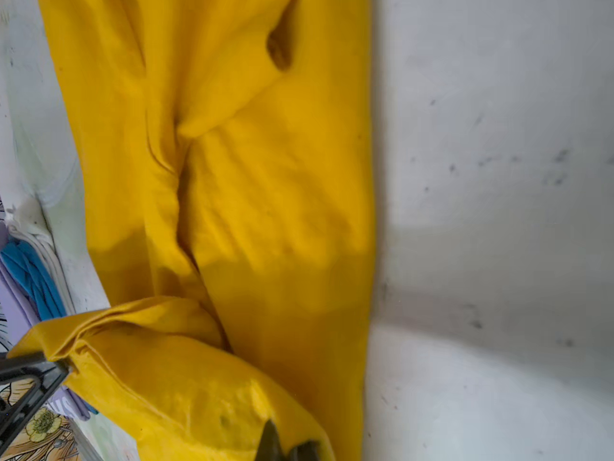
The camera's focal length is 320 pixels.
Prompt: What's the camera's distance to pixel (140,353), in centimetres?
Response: about 12.4 cm

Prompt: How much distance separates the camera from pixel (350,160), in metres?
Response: about 0.095 m

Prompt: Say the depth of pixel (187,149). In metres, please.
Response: about 0.132 m

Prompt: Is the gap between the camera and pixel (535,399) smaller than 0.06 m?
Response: no

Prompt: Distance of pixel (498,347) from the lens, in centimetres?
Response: about 9.0 cm

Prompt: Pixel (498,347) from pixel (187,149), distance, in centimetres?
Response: about 12.6 cm

